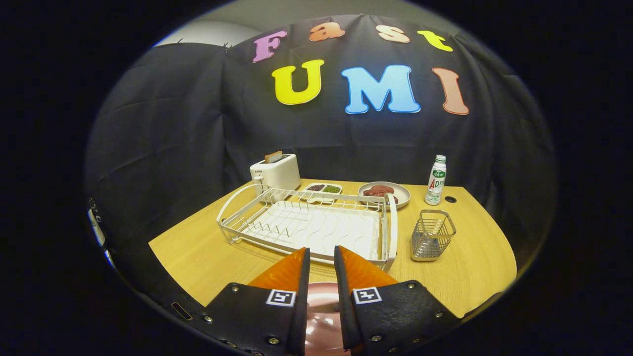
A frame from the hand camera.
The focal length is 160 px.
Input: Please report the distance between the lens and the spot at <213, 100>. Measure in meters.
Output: approximately 0.676 m
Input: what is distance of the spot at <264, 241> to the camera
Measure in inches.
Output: approximately 11.8 in
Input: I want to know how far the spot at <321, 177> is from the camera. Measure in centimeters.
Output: approximately 83.9 cm
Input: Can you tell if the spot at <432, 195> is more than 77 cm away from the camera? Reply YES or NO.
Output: NO
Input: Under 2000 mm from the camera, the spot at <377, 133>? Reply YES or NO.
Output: YES
